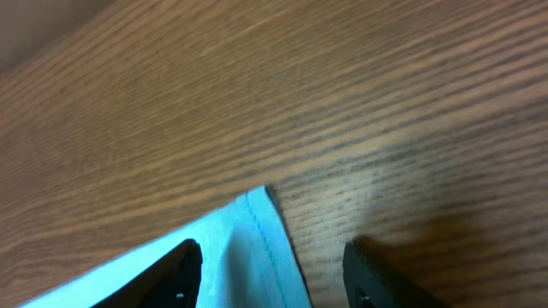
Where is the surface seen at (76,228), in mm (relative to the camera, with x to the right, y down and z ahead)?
(-109, 42, 153)

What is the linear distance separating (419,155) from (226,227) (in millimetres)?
82

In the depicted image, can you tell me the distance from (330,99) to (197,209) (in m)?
0.08

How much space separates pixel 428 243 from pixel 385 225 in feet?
0.05

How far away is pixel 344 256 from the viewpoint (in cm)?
9.6

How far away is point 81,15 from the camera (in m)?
0.21

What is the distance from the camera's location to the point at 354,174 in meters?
0.11

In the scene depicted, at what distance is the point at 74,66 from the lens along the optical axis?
0.20 m

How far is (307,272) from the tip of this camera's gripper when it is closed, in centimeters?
1.9

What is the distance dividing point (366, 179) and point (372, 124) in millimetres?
22

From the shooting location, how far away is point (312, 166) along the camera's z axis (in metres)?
0.11

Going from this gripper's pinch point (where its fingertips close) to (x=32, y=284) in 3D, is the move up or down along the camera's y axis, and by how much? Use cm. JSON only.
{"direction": "down", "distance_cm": 3.9}

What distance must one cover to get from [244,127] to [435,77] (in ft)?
0.27

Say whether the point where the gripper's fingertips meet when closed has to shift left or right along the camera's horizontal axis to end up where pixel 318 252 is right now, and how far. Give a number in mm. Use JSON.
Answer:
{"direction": "right", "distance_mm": 18}

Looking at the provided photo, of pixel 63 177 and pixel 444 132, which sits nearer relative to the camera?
pixel 444 132

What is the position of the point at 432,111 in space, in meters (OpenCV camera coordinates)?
(0.059, -0.015, 0.101)

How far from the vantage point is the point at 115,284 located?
0.13 m

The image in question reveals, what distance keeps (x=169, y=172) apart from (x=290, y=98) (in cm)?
7.0

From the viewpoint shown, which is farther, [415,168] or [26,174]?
[26,174]

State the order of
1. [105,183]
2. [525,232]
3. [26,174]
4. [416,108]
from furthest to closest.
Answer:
[26,174], [105,183], [416,108], [525,232]

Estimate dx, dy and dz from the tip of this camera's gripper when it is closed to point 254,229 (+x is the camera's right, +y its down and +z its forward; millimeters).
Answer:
(-7, -3, 20)

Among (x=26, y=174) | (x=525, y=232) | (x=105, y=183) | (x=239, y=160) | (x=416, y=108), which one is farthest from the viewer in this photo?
(x=26, y=174)

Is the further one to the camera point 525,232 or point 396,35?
point 396,35

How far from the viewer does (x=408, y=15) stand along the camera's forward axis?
11.4 cm

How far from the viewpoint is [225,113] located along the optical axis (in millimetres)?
136

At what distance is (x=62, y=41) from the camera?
0.21 m

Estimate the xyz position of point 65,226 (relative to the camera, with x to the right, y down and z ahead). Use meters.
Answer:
(-0.118, 0.042, 0.157)
